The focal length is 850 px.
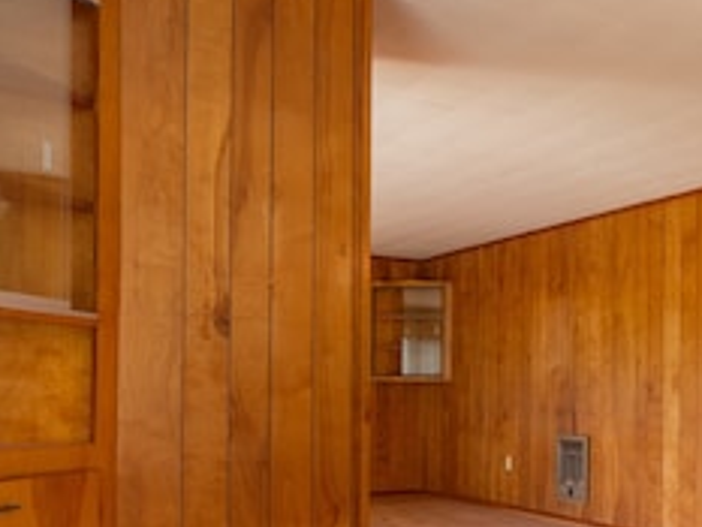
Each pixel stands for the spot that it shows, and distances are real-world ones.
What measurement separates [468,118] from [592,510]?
3580mm

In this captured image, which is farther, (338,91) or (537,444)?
(537,444)

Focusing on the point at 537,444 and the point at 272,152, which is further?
the point at 537,444

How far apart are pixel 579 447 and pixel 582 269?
148 centimetres

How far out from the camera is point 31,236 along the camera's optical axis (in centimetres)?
253

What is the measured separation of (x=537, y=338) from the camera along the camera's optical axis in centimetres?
737

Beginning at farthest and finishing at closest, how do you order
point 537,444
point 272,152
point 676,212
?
point 537,444
point 676,212
point 272,152

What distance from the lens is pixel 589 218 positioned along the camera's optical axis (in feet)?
22.3

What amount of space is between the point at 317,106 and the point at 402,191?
3.33 m

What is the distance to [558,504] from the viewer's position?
22.4 feet

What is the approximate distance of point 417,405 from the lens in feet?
29.1

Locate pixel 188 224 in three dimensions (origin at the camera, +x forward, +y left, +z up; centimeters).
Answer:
(271, 43, 10)

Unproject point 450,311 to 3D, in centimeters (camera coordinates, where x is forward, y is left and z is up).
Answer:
(869, -105, -50)

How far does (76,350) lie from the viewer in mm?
2533

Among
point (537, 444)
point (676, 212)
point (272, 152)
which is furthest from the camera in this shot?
point (537, 444)

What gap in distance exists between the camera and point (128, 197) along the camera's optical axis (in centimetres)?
266

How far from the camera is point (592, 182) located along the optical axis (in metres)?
5.70

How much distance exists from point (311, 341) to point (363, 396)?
24 centimetres

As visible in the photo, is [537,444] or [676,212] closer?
[676,212]

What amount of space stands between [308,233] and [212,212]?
30cm

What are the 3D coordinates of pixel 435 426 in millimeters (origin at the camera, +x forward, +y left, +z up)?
(8799, -903, -1708)

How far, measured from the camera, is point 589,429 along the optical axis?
21.6ft

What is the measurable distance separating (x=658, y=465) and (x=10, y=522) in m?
4.81
